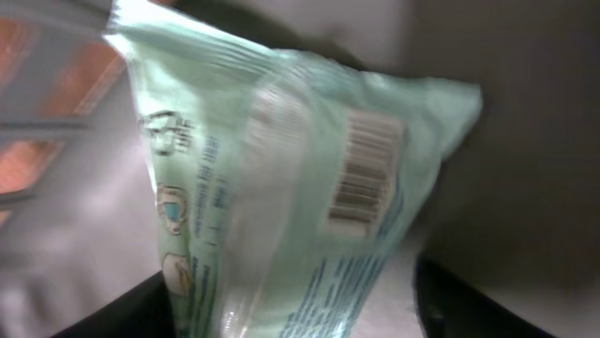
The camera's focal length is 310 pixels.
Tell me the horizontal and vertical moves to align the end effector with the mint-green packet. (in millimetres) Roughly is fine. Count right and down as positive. [+1, -44]
